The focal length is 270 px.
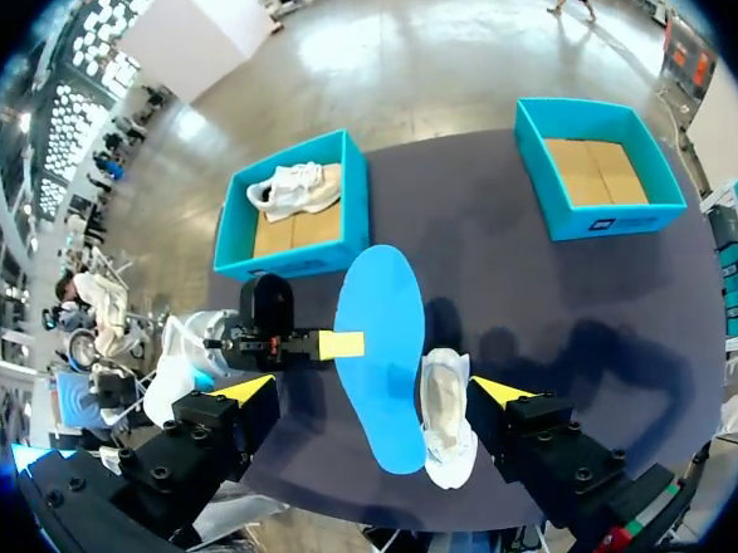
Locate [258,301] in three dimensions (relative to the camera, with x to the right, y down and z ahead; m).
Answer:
(-0.121, 0.026, 0.273)

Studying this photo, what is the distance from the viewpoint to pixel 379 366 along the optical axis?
0.763ft

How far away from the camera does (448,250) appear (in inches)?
21.26

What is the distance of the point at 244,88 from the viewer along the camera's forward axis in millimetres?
2860

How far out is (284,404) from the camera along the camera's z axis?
584 millimetres

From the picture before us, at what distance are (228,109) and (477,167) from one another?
3810 millimetres

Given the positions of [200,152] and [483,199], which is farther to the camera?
[200,152]

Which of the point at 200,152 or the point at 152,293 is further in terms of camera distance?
the point at 200,152

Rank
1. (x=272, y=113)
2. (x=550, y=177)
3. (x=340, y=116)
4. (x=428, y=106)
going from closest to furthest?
1. (x=550, y=177)
2. (x=428, y=106)
3. (x=340, y=116)
4. (x=272, y=113)

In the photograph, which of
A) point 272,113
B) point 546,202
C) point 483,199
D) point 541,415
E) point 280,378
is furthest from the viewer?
point 272,113

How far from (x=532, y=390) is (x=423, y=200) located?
47.5 centimetres

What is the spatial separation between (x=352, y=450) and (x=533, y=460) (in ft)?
1.86

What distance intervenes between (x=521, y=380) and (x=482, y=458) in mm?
178

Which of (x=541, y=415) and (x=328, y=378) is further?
(x=328, y=378)

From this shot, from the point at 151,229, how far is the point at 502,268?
13.409 feet

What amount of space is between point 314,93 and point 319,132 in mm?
697

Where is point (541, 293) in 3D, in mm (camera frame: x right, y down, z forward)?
(344, 31, 449)

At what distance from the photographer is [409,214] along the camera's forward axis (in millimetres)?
592

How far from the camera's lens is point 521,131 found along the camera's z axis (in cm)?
47.2

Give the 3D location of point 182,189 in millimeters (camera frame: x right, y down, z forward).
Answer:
(-2349, -1122, 2614)

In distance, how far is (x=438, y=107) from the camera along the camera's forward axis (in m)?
1.60

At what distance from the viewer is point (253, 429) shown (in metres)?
0.07

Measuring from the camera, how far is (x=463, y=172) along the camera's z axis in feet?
1.87
